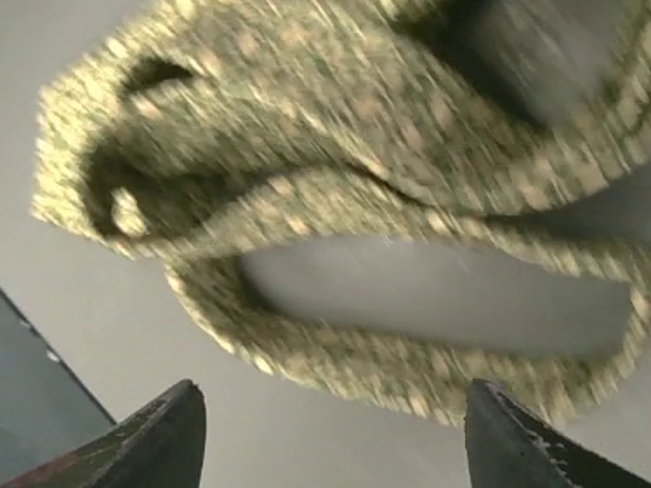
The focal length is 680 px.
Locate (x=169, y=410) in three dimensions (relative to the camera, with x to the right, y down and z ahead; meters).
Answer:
(-0.028, 0.030, 0.119)

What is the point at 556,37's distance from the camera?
0.696 ft

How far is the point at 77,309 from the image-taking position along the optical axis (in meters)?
0.333

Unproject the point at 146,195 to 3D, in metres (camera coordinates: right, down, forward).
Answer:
(-0.066, -0.018, 0.258)

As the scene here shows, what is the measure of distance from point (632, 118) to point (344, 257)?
0.379 ft

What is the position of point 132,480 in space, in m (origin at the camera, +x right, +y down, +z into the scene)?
(-0.027, 0.033, 0.094)

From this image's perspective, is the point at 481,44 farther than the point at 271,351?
No

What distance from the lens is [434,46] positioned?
0.740 ft

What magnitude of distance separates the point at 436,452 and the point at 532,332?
6.6 cm

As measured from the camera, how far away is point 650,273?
0.215 metres

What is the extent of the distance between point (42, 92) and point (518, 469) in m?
0.276

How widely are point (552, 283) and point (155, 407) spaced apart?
0.510 feet

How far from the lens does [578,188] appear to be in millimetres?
188

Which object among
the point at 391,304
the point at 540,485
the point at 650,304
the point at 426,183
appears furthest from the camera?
the point at 391,304

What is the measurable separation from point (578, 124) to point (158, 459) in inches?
5.94

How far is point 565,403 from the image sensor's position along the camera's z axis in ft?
0.770

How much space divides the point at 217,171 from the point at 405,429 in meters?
0.125

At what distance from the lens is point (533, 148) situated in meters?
0.193

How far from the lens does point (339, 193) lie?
22.3cm

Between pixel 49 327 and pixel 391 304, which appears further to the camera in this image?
pixel 49 327

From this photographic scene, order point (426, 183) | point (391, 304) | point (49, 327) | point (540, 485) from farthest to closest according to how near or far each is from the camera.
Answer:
point (49, 327) → point (391, 304) → point (426, 183) → point (540, 485)

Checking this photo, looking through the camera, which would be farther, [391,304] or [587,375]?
[391,304]

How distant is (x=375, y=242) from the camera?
0.840 ft
